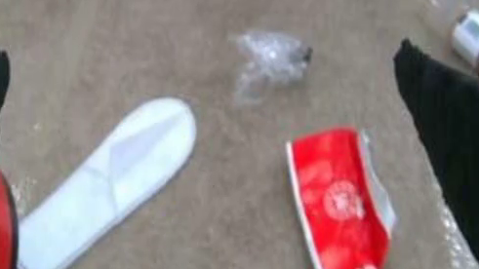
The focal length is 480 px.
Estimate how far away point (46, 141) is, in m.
0.685
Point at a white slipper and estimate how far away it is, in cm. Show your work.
Pixel: (112, 186)
Edge pixels: (81, 164), (129, 214)
Size in pixels = sqrt((129 - 81)**2 + (214 - 164)**2) = 69 px
Real size ~ 9.0 cm
Depth = focal length * real size / size in pixels = 480 * 9.0 / 69 = 62.6 cm
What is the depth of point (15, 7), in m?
0.896
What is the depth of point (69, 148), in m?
0.672
